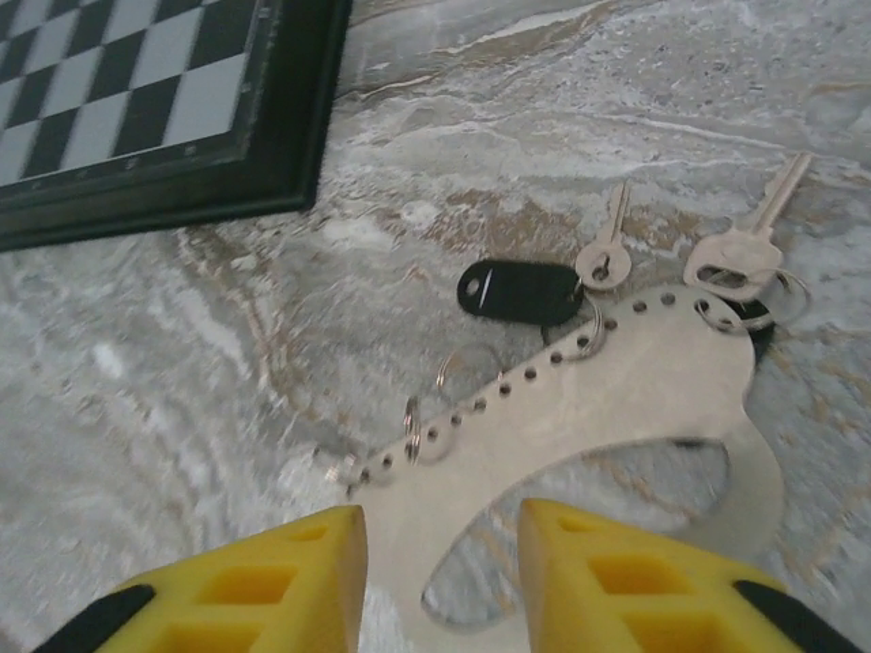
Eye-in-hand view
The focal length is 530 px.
object width the tag at (x=506, y=291):
2.2 cm
camera-nearest of the tag at (x=506, y=291) and the chessboard at (x=155, y=114):
the tag
straight-line distance the tag at (x=506, y=291) to the chessboard at (x=155, y=114):
19.3 cm
